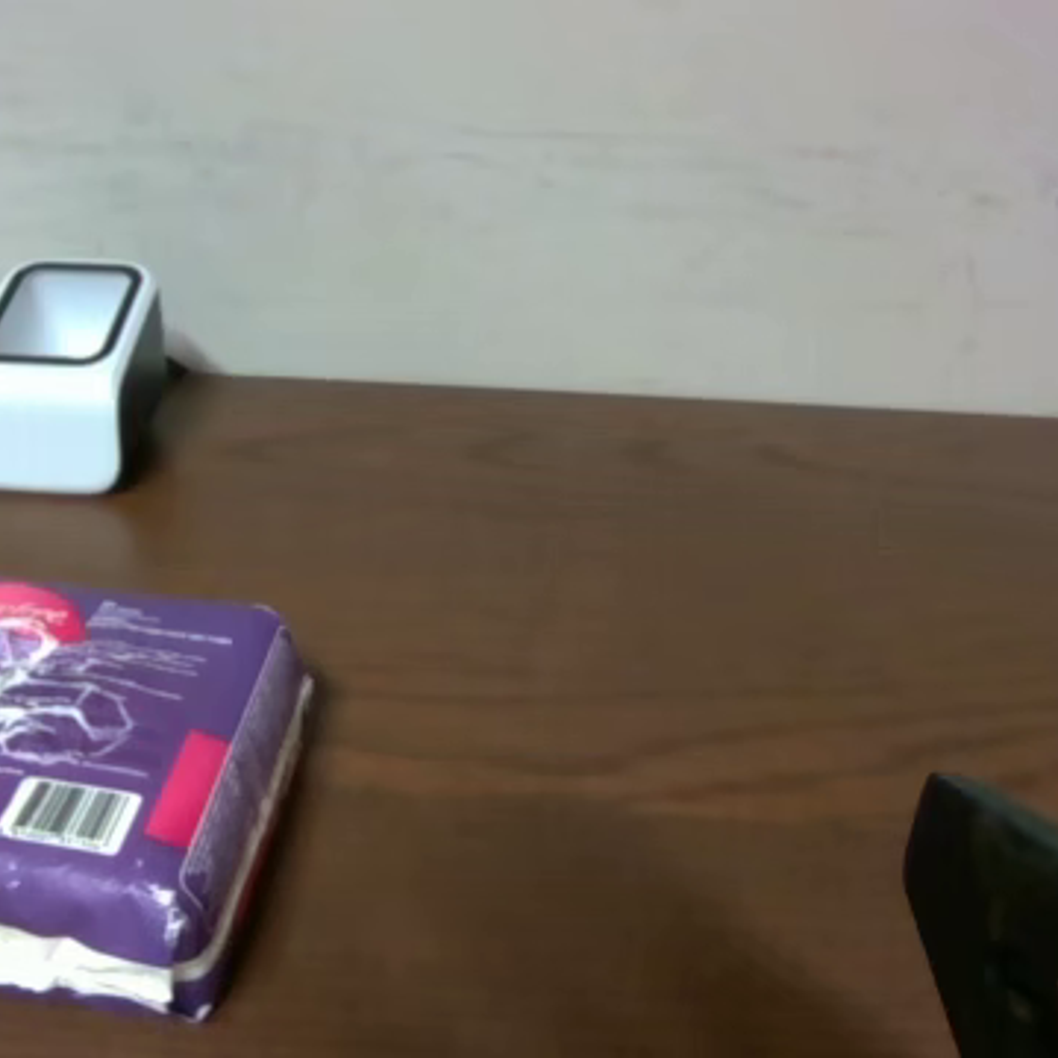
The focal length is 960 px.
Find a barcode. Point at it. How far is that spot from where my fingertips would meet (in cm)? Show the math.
Where the fingertips would meet: pixel (409, 875), depth ≈ 9.5 cm
Barcode: pixel (63, 812), depth ≈ 23.4 cm
Ahead = object depth − fingertip depth = 23.4 − 9.5 = 13.9 cm
Right of the fingertips ≈ -8.6 cm
Down from the fingertips ≈ 3.6 cm
Straight-line distance = √(ahead² + right² + down²) = √(13.9² + (-8.6)² + 3.6²) = 16.7 cm
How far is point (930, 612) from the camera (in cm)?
40.1
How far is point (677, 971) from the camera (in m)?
0.262
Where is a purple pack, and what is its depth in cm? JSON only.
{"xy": [83, 715], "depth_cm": 26.2}
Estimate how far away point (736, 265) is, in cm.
53.8
